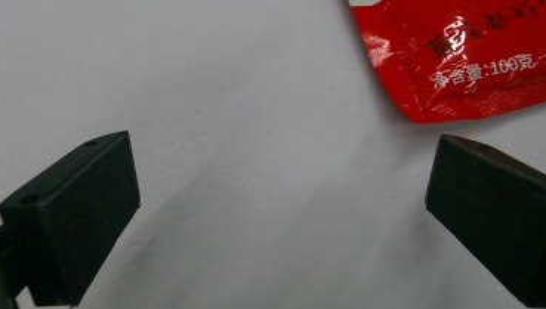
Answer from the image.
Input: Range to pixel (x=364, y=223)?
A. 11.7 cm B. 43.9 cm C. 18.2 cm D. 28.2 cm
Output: A
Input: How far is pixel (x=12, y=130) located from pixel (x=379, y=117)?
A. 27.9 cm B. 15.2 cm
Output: B
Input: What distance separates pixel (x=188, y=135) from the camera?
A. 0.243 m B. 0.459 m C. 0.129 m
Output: C
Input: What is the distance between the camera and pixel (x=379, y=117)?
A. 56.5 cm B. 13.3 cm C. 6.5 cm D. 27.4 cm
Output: B
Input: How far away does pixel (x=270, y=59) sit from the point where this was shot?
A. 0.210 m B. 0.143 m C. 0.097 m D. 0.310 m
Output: B
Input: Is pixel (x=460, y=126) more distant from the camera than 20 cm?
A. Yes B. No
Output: B
